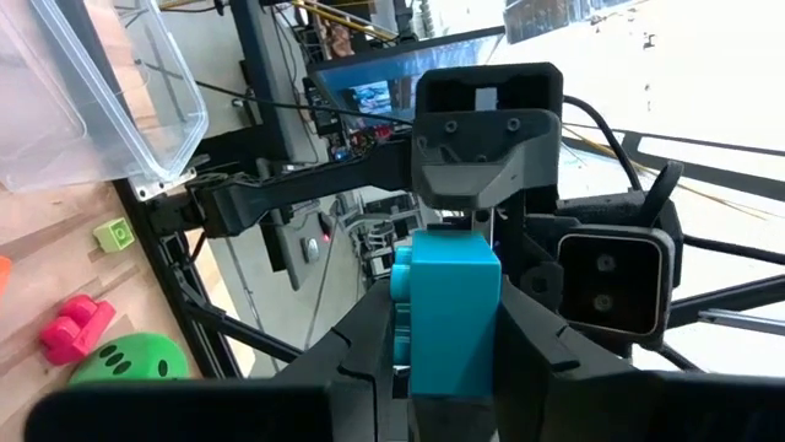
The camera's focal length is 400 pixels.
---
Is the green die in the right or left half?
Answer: left
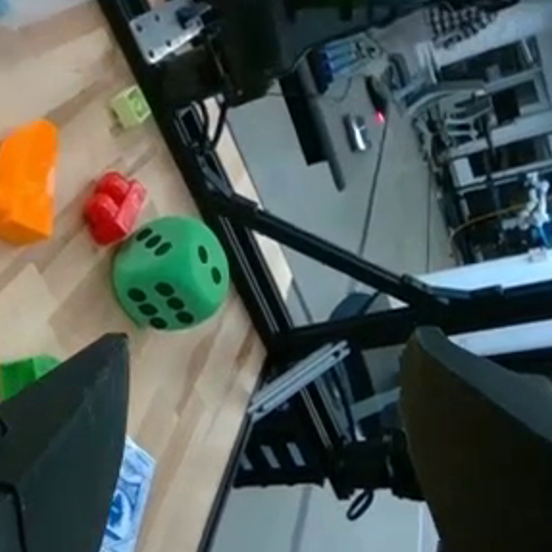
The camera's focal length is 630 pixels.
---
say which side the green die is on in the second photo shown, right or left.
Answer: left
